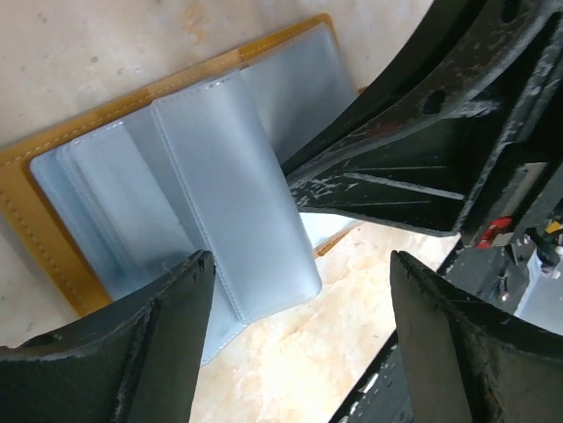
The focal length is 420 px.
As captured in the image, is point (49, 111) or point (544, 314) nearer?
point (49, 111)

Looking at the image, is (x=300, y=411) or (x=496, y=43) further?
(x=300, y=411)

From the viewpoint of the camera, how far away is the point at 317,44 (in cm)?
19.5

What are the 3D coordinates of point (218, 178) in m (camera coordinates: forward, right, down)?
(0.151, -0.022, -0.012)

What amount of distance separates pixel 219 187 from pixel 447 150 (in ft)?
0.284

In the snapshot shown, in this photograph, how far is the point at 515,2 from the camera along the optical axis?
0.360 feet

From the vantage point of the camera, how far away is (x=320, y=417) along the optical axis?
0.228 meters

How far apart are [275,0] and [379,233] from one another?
138 millimetres

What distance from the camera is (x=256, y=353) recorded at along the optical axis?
19.5 cm

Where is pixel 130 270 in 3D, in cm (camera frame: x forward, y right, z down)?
(14.3, -5.0, 2.0)

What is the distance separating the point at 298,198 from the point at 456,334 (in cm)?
9.9

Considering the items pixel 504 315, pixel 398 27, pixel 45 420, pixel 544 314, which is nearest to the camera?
pixel 45 420

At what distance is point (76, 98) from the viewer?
137 millimetres

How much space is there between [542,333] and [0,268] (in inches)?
5.64

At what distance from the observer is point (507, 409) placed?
0.062 metres

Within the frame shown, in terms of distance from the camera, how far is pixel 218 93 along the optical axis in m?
0.149

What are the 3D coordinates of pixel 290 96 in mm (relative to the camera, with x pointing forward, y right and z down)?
(184, 4, -50)

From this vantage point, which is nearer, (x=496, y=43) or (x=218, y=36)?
(x=496, y=43)

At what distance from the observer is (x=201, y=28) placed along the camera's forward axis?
16.3 cm

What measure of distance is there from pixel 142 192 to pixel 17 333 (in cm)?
5.7

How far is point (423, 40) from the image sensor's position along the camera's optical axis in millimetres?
143

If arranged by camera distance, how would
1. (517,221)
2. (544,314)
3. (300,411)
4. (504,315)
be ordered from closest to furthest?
(504,315) → (517,221) → (300,411) → (544,314)

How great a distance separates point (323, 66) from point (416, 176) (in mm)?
73
